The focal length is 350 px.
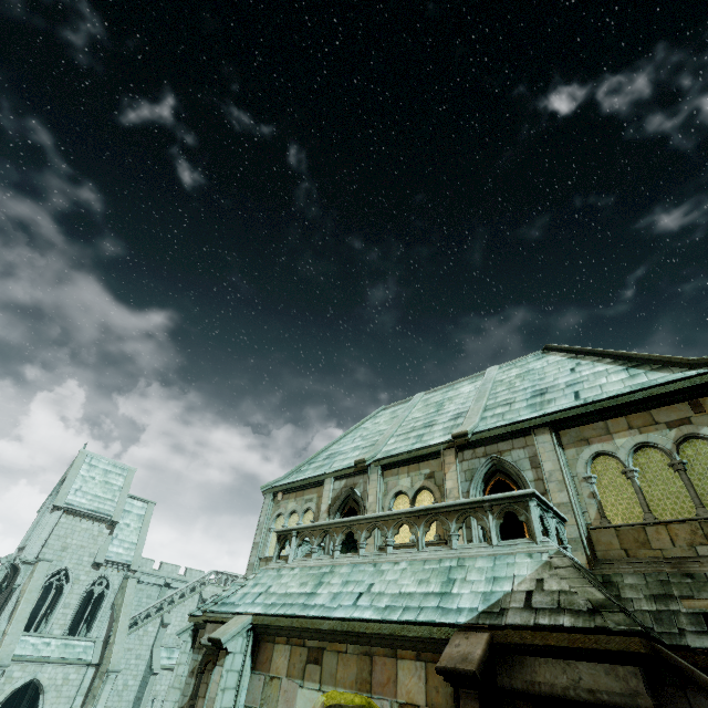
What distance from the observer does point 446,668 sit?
5641 mm

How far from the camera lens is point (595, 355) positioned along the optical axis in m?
13.3

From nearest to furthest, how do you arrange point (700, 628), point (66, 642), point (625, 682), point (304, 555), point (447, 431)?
point (625, 682) → point (700, 628) → point (447, 431) → point (304, 555) → point (66, 642)

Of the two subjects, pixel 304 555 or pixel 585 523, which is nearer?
pixel 585 523

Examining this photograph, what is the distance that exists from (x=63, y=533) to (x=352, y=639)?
3453 cm

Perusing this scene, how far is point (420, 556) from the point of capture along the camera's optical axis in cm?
879

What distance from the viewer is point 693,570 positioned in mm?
7191

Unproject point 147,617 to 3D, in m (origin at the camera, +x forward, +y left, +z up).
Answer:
(33.00, 19.23, -24.60)

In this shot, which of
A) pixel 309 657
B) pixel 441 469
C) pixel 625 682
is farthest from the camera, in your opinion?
pixel 441 469

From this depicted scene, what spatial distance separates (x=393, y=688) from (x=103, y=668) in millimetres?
32195

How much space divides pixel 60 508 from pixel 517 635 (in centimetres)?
3784

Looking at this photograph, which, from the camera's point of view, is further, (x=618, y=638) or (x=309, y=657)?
(x=309, y=657)

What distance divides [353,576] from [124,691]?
36.2 m

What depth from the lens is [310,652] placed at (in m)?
8.50

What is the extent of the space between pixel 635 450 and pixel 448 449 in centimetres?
530

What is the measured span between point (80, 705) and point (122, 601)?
6.48 m

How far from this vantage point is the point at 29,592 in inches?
1010

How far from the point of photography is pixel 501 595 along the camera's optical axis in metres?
6.64

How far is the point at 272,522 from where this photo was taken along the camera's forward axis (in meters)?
17.0

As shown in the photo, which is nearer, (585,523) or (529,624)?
(529,624)

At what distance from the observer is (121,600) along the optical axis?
99.0ft

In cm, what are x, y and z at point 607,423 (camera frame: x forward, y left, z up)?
(988, -708, -193)

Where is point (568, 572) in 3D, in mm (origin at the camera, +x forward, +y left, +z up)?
(6406, -3874, -3954)
